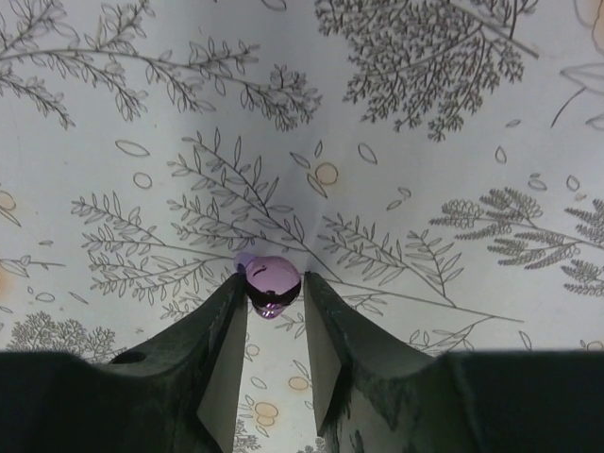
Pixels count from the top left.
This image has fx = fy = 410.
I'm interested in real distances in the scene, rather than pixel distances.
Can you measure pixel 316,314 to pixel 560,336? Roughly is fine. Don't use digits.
Eleven centimetres.
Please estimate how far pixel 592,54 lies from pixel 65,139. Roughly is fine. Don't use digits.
Sixteen centimetres.
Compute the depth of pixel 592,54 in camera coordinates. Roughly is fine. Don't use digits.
Eleven centimetres.
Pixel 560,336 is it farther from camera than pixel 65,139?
Yes.
